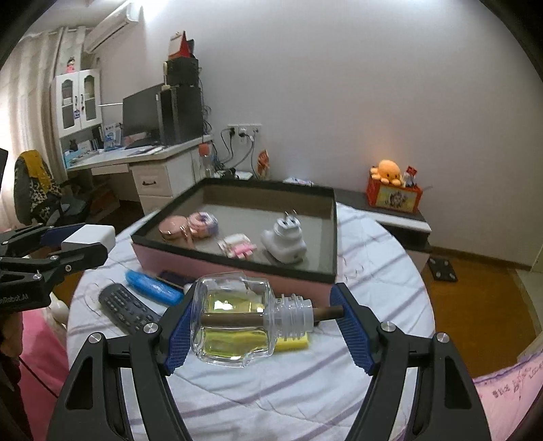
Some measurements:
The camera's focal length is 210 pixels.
**The spot at pixel [353, 389] is how far from the camera?
1) 0.079 m 2) 0.132 m 3) 0.028 m 4) 0.047 m**
2)

**The spot at pixel [122, 236] is how far from the camera?
1) 0.212 m 2) 0.336 m 3) 0.847 m 4) 0.534 m**
2)

**The spot at pixel [389, 275] is how far from the camera?
1) 0.406 m 2) 0.164 m 3) 0.258 m**
3)

**The spot at pixel [213, 143] is how far from the camera?
1) 1.395 m 2) 2.327 m**
1)

**The spot at pixel [406, 208] is how far from the camera?
1) 1.061 m 2) 4.814 m 3) 2.260 m 4) 0.498 m**
1)

**The spot at pixel [329, 288] is how far from the camera?
1) 0.198 m 2) 0.140 m 3) 0.098 m 4) 0.282 m**
1)

**So how far away from us is the spot at pixel [328, 369] in this picture?
1) 0.076 m 2) 0.155 m**
2)

